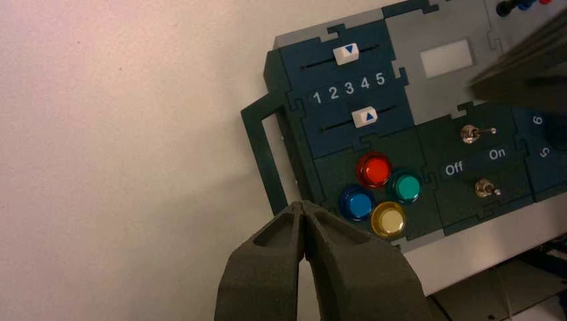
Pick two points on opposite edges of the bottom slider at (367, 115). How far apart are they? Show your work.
Real size ≈ 2.0 cm
Opposite edges: (353, 120), (376, 113)
Size in the image = √((376 - 353)² + (120 - 113)²) = 24 px
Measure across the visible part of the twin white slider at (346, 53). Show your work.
Real size ≈ 2.0 cm
Opposite edges: (335, 57), (358, 50)
Size in the image = √((358 - 335)² + (57 - 50)²) = 24 px
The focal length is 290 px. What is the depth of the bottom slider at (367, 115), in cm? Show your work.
Distance from the camera = focal length · real size / size in the image = 290 · 2.0 / 24 = 24.2 cm
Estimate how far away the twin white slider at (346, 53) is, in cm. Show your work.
Distance from the camera = focal length · real size / size in the image = 290 · 2.0 / 24 = 24.2 cm
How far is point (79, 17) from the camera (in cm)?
30.6
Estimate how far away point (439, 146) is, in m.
0.27
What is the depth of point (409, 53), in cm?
26.0
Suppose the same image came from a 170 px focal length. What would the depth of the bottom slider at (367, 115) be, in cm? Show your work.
Distance from the camera = focal length · real size / size in the image = 170 · 2.0 / 24 = 14.2 cm
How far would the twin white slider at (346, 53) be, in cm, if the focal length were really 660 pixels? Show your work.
Distance from the camera = focal length · real size / size in the image = 660 · 2.0 / 24 = 55.0 cm
